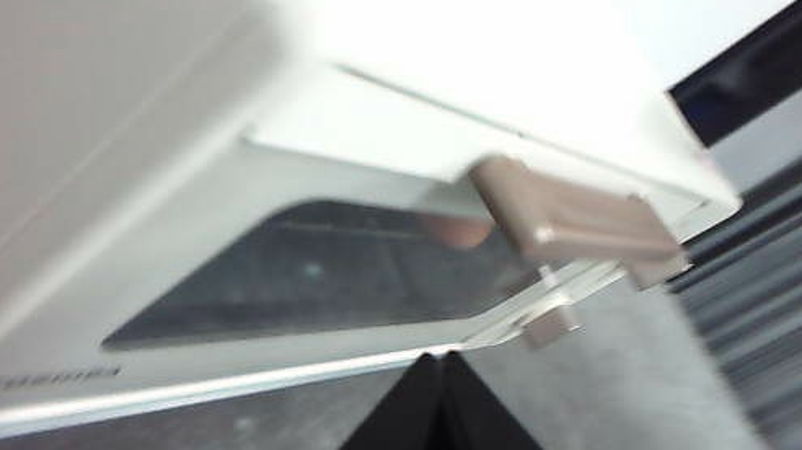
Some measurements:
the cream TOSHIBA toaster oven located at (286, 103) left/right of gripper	left
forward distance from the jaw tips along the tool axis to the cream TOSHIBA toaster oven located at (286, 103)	2.6 cm
